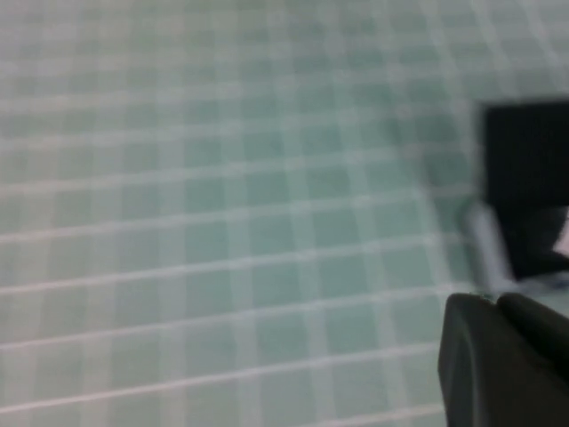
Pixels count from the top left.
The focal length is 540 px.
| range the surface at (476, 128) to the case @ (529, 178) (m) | 0.09 |
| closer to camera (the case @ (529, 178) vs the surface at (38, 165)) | case @ (529, 178) |
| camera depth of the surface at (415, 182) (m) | 0.42 |
